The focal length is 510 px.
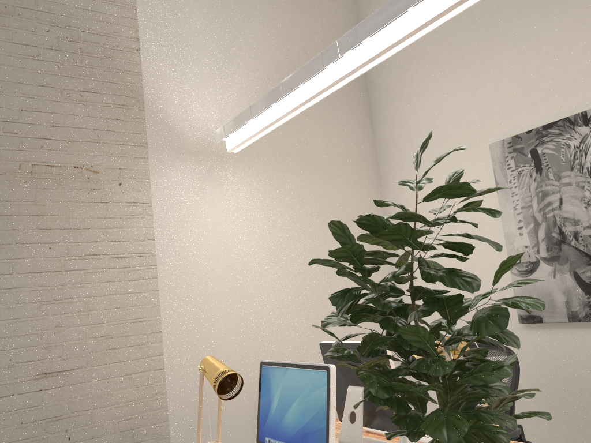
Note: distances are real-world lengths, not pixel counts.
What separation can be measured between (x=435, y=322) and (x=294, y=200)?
2.54 meters

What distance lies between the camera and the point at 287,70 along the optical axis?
155 inches

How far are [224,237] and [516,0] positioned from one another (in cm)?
242

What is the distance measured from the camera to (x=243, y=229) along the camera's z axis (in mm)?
3478

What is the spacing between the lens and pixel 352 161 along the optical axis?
4167mm

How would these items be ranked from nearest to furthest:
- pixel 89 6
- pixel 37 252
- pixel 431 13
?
pixel 431 13, pixel 37 252, pixel 89 6

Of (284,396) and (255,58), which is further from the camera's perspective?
(255,58)

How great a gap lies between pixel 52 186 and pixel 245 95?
1.49 m

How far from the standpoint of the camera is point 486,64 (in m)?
3.46

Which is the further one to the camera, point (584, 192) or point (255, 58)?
point (255, 58)

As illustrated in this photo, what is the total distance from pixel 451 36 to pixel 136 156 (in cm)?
237

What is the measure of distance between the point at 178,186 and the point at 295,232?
3.03 ft

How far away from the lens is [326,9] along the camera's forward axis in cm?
430

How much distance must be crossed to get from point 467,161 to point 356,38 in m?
1.84

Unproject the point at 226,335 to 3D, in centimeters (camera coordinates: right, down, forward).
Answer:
(-44, 68, 327)

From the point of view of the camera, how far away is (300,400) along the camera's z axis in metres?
1.85

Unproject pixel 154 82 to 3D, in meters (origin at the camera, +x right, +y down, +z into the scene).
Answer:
(-0.91, -0.95, 3.30)

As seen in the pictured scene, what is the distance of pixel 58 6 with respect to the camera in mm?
3029

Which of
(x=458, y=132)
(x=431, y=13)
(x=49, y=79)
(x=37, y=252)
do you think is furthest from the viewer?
(x=458, y=132)

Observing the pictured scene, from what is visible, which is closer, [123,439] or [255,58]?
[123,439]

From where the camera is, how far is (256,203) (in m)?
3.57

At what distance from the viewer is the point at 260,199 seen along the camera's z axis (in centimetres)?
360

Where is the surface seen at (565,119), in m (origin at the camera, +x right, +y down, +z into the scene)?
(1.58, -0.64, 2.98)
